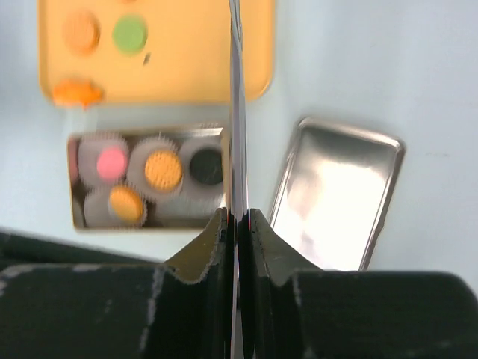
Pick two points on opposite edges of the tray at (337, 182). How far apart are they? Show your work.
True size ≈ 12.2 cm
Endpoints: (280, 180), (385, 210)
Size in the image = sqrt((385 - 280)^2 + (210 - 180)^2) = 109 px
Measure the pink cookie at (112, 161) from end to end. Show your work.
True size ≈ 4.2 cm
Endpoints: (112, 146), (112, 181)
Size in the image = 181 - 146 = 35 px
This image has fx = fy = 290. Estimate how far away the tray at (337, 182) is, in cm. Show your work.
Depth = focal length * true size / size in the image = 290 * 12.2 / 109 = 32.5 cm
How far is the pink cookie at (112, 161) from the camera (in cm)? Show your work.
Depth = focal length * true size / size in the image = 290 * 4.2 / 35 = 34.8 cm
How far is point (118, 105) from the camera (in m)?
0.374
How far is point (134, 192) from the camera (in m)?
0.353
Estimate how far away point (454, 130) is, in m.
0.310
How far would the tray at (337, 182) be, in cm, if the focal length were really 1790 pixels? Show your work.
Depth = focal length * true size / size in the image = 1790 * 12.2 / 109 = 200.3 cm
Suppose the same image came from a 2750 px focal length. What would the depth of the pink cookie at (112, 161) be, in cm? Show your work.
Depth = focal length * true size / size in the image = 2750 * 4.2 / 35 = 330.0 cm
